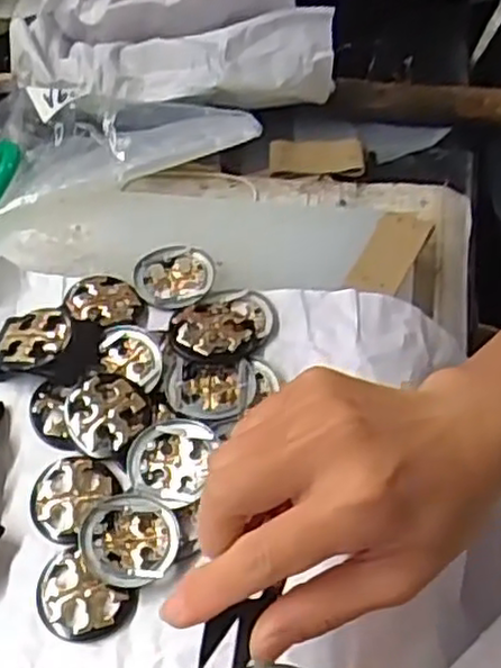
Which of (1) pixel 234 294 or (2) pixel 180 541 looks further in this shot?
(1) pixel 234 294

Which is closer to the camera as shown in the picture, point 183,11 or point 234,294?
point 234,294

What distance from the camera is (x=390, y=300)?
1.393 feet

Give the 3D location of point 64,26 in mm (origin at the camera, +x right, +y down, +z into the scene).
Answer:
(-129, -200, 547)

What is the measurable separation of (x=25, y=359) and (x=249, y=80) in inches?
9.92

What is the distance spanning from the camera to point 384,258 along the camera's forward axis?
0.442 metres

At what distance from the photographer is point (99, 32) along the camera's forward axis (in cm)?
53.5

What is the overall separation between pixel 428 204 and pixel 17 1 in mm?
401

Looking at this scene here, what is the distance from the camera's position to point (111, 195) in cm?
48.0

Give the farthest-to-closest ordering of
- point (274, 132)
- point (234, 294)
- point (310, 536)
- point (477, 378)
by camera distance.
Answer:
point (274, 132) → point (234, 294) → point (477, 378) → point (310, 536)

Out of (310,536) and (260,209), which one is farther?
(260,209)

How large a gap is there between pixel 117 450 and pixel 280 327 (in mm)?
109

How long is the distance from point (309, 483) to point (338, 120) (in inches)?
14.88

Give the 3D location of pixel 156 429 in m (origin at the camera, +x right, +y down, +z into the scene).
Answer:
(-0.046, 0.047, 0.364)

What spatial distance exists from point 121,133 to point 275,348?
0.180 metres

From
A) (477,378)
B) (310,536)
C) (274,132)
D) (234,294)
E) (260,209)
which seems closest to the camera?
(310,536)

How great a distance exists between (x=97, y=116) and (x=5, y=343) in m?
0.179

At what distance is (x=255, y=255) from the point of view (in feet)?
1.502

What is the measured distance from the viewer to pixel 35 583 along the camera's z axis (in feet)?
1.063

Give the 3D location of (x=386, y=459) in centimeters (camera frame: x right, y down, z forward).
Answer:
(4.2, 4.1, 24.9)

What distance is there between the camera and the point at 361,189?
0.514 metres

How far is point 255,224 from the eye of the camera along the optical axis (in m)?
0.483

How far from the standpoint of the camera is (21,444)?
371 mm
